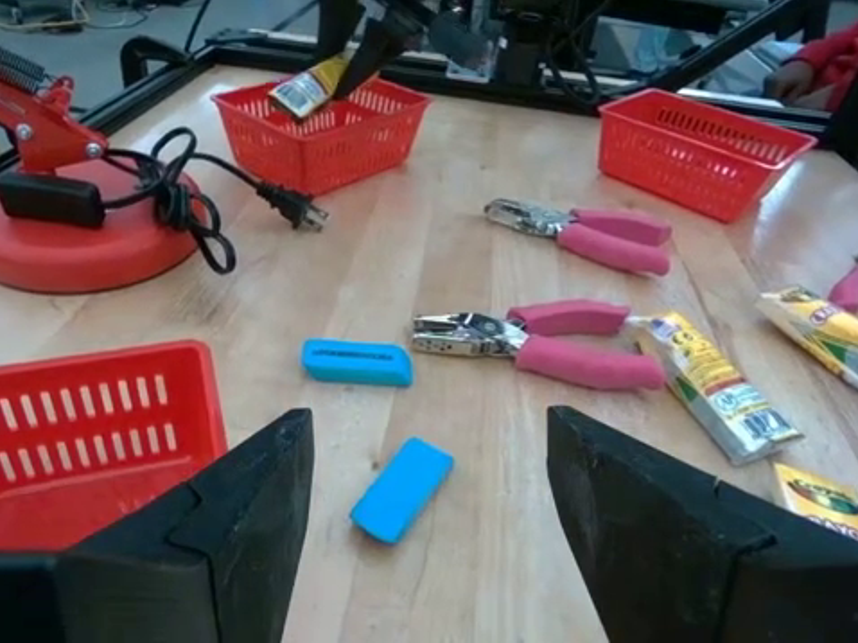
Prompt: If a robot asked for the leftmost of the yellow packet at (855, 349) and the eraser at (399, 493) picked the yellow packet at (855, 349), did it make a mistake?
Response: Yes.

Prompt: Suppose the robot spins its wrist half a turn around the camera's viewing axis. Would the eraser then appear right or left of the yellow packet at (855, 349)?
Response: Right.

